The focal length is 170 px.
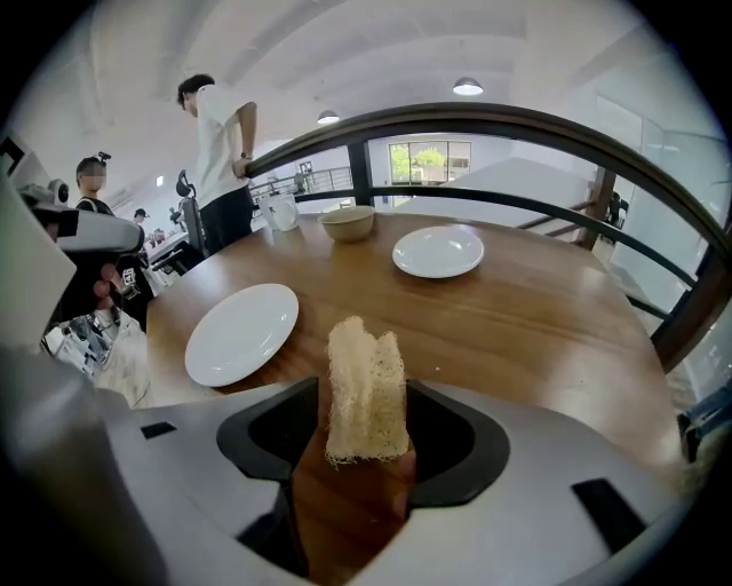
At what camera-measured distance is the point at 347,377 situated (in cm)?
9.5

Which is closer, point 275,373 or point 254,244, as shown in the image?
point 275,373

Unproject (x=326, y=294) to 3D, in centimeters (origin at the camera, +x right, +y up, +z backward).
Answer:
(-4.6, 0.1, -20.5)

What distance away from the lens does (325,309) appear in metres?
0.186

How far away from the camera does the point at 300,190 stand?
11.398 feet

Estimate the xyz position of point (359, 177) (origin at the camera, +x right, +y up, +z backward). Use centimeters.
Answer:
(-1.7, 37.7, -49.2)

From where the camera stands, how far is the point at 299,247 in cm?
33.7

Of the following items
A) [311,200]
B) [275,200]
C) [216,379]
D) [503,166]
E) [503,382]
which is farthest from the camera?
[503,166]

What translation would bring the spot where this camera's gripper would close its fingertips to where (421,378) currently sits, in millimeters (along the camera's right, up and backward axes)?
(48, -7, -9)

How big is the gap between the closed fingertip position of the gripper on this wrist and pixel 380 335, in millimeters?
51

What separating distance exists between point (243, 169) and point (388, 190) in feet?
2.417

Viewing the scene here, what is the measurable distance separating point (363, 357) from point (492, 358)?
103 mm

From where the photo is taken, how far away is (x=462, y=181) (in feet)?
4.302

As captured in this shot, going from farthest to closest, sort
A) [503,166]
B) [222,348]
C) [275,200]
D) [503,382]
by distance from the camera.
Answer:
[503,166], [275,200], [222,348], [503,382]

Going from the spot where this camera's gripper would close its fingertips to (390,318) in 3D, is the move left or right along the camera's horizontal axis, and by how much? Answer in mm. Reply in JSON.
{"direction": "right", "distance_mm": 31}

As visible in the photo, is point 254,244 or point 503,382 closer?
point 503,382

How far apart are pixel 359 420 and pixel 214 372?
0.496 feet

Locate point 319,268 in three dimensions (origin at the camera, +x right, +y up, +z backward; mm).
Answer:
(-69, 42, -258)

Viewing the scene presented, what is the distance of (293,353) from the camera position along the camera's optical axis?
147 millimetres

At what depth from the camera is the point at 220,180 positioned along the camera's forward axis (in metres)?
0.568

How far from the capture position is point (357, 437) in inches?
3.23

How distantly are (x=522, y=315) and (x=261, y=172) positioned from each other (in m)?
1.002

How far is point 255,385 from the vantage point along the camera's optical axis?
12.5cm

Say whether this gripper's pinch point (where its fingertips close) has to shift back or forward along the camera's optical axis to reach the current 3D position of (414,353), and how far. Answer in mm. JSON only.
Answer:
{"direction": "forward", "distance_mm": 25}

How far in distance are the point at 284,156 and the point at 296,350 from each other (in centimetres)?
74.6

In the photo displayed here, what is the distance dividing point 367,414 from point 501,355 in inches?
4.46

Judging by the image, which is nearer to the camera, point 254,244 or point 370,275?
point 370,275
